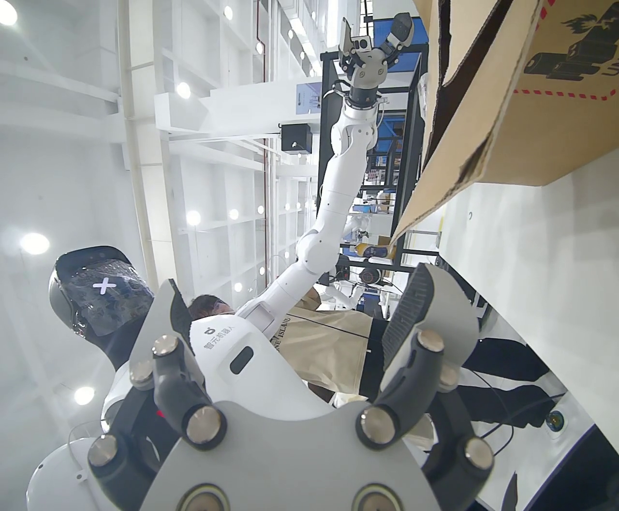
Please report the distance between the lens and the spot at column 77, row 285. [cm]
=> 43.9 centimetres from the camera.
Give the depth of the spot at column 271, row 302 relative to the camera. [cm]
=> Depth: 63.4 centimetres.
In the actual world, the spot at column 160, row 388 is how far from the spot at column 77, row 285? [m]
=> roughly 0.544 metres
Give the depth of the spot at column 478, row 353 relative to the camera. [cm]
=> It's 92.6 centimetres away.
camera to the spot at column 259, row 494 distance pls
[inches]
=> Depth: 1.8 inches.
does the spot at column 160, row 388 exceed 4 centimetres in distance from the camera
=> yep
